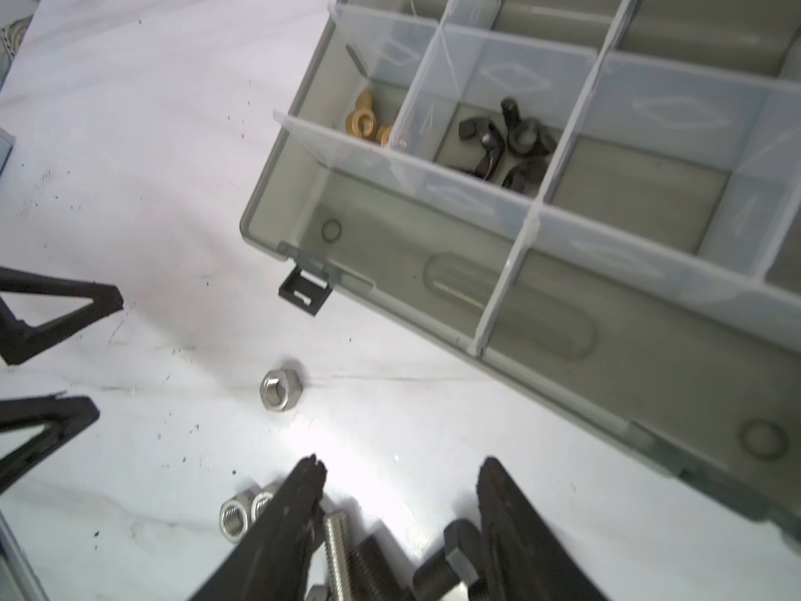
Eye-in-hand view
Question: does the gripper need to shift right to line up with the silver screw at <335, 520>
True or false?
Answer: false

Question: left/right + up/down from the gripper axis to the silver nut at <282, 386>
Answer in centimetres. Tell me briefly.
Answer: You'd move 7.2 centimetres left and 6.8 centimetres down.

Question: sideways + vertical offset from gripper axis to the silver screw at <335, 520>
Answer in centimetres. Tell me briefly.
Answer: Move 3.2 centimetres left and 11.0 centimetres down.

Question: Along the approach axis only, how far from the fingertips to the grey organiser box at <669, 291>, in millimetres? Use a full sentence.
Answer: In the pointing direction, the distance still to close between the jaws and the grey organiser box at <669, 291> is 69 millimetres.

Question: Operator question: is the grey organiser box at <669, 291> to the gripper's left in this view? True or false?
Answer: false

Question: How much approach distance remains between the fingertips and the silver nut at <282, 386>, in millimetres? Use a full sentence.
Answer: Moving straight along its axis, the tool tip reaches the level of the silver nut at <282, 386> after 108 millimetres.

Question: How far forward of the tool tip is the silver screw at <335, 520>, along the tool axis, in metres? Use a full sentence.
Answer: The approach depth from the fingertips to the silver screw at <335, 520> is about 0.053 metres.

